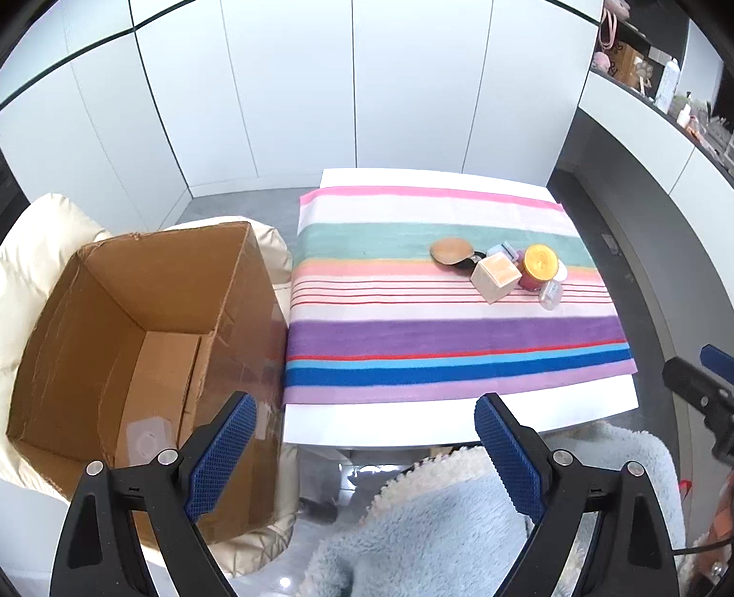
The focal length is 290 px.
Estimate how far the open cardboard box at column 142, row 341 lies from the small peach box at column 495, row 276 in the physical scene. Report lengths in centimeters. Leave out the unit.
58.2

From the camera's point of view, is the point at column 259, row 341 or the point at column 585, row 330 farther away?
point at column 585, row 330

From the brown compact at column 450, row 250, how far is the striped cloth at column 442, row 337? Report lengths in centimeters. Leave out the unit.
13.8

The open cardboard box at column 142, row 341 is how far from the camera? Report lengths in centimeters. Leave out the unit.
40.3

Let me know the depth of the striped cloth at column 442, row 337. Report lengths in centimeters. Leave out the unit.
37.7

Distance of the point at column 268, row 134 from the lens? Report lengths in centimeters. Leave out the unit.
106.5

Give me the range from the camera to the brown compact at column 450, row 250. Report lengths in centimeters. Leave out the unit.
43.1

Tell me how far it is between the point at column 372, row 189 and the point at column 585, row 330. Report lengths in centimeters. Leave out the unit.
46.6

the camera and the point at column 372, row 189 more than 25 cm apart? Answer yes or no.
yes

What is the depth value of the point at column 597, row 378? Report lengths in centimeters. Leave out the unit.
33.4

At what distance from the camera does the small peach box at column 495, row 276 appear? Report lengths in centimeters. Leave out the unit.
37.9

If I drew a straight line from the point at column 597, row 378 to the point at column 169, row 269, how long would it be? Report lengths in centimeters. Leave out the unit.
60.9

